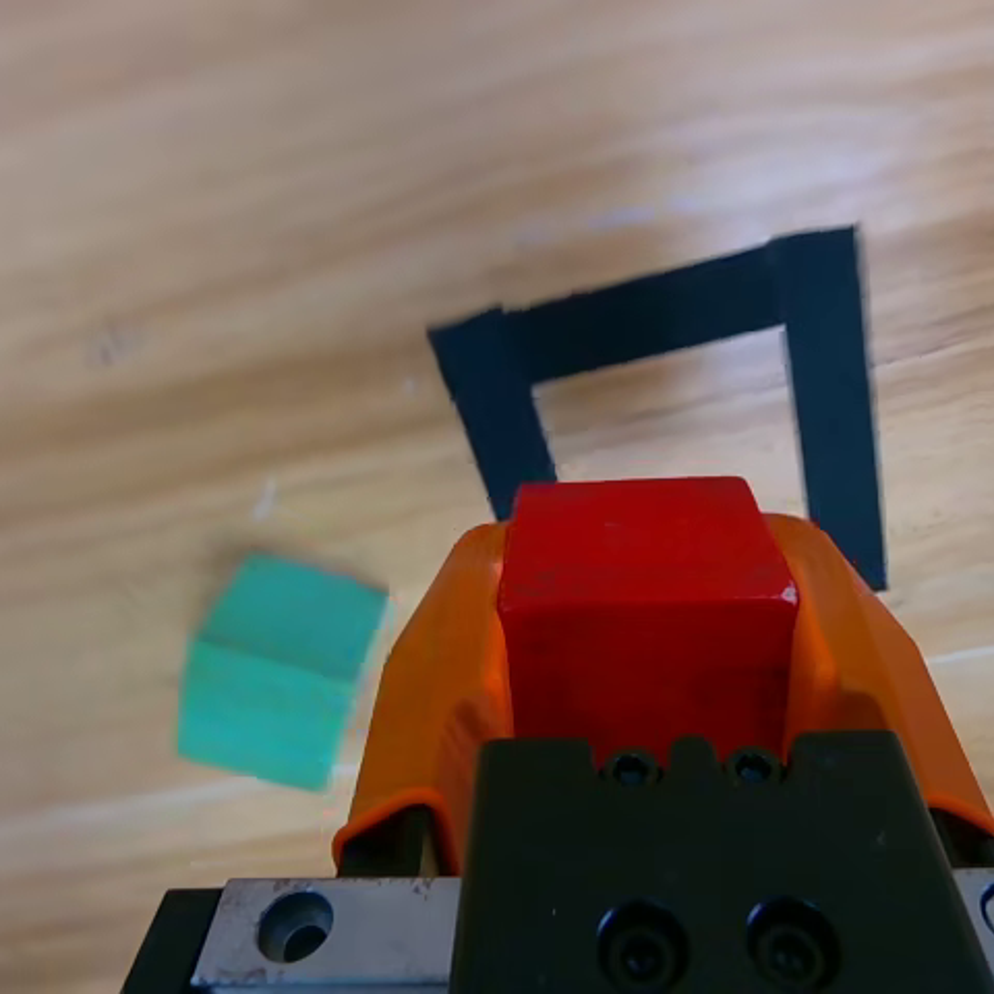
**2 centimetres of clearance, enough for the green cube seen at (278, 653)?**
no

